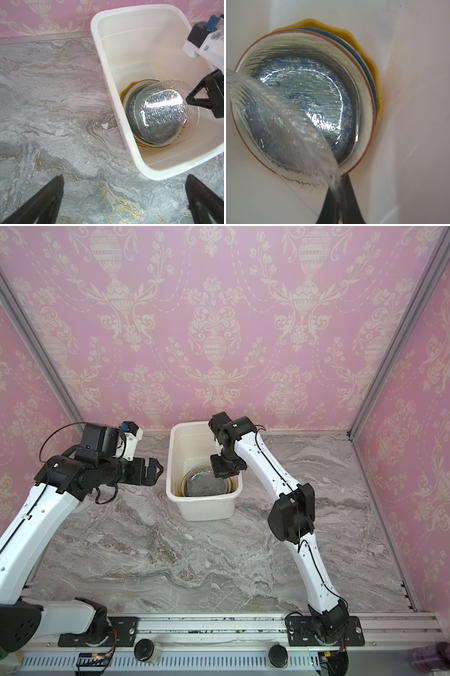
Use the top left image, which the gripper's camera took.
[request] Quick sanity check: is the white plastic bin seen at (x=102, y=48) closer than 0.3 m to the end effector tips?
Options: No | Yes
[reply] Yes
